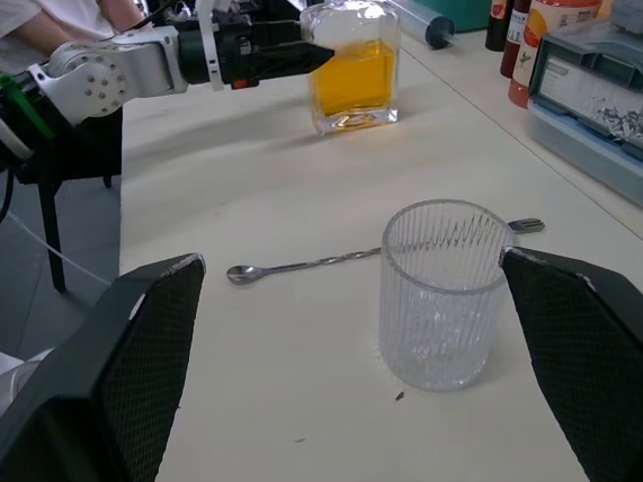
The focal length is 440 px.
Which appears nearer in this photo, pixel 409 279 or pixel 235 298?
pixel 409 279

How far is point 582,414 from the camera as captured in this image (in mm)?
75

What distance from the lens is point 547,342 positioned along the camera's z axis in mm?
86

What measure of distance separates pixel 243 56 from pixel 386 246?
25.4 centimetres

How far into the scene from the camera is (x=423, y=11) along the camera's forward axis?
623 millimetres

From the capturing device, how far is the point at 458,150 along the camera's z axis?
44.0cm

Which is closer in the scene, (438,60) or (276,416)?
(276,416)

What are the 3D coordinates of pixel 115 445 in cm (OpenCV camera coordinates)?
(-2.9, 2.8, 6.0)

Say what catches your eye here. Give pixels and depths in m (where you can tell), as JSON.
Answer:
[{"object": "glass", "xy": [441, 294]}, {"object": "person", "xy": [19, 1], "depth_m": 0.873}]

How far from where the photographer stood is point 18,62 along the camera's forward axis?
922 mm

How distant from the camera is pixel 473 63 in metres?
0.575

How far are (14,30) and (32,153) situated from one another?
72.8 centimetres

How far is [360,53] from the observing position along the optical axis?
16.75 inches

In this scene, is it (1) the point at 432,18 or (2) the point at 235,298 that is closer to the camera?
(2) the point at 235,298

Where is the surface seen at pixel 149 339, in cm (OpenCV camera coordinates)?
(-2.8, 1.6, 7.1)

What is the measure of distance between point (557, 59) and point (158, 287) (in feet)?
1.464

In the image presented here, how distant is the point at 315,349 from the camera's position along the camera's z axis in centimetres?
28.7

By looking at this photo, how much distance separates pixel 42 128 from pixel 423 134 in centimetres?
36.0
